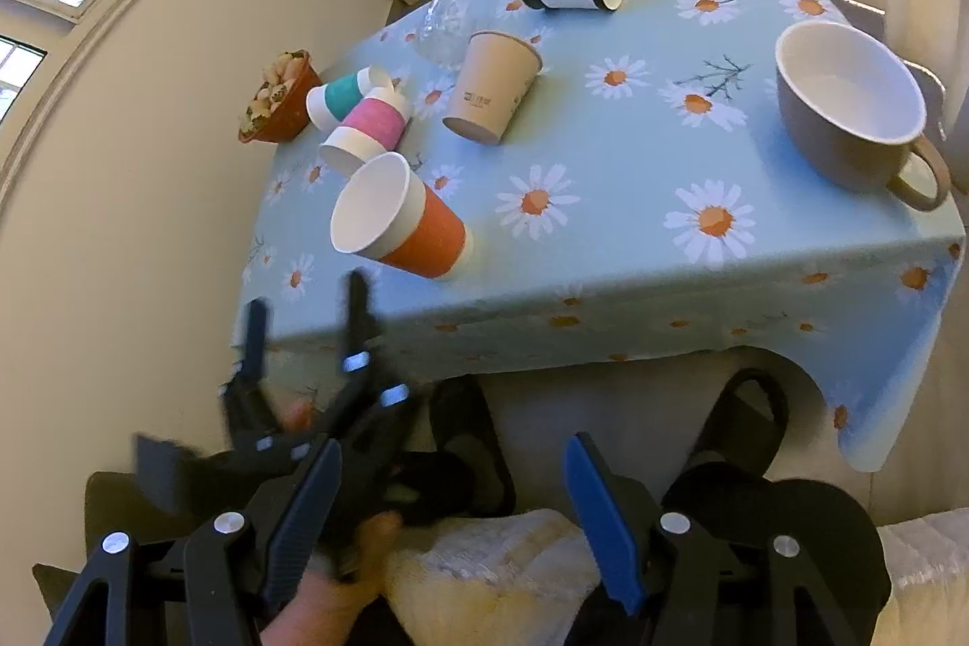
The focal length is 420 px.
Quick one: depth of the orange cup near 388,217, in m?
about 0.251 metres

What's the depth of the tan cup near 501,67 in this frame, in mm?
about 278 millimetres

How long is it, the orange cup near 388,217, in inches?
about 3.9 inches

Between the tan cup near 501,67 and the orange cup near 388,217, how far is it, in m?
about 0.162 metres

